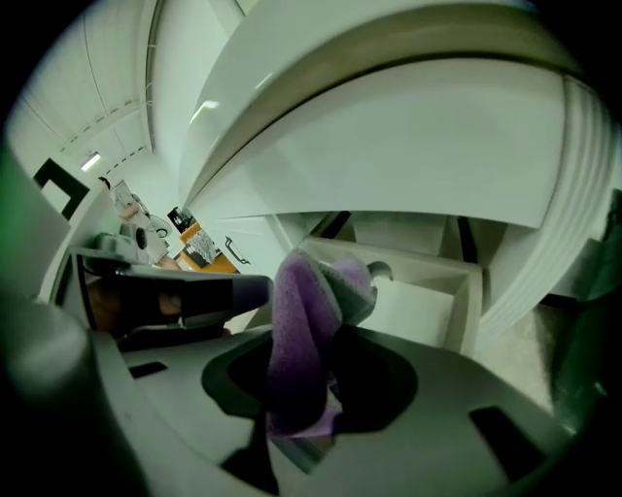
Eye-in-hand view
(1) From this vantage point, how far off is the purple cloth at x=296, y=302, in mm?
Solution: 76 millimeters
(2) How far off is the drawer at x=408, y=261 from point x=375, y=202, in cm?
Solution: 9.5 centimeters
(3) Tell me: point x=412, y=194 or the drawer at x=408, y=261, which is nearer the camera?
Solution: point x=412, y=194
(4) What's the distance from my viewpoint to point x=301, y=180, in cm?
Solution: 12.7 centimeters
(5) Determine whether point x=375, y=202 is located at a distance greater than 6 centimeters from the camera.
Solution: yes
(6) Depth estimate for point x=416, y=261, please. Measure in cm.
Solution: 14.6 centimeters
